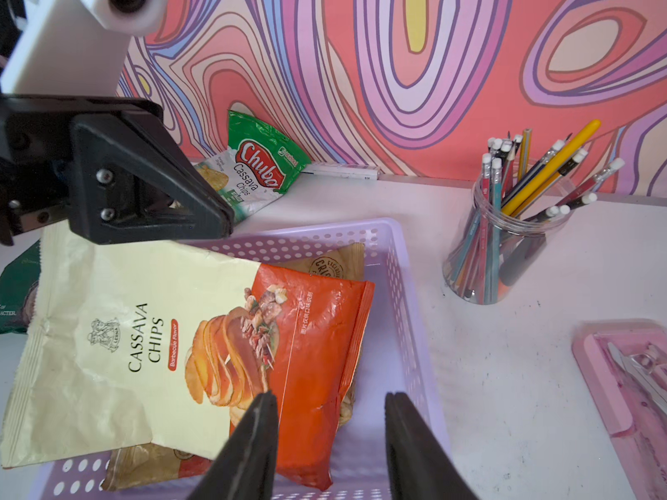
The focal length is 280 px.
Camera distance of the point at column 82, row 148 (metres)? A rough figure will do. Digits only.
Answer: 0.14
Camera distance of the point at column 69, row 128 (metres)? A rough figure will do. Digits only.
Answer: 0.14
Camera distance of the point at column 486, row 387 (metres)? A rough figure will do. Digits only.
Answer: 0.31
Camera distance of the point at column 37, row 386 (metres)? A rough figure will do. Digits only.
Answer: 0.24
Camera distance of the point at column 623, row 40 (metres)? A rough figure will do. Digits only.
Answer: 0.31
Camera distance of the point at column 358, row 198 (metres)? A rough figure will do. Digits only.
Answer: 0.48
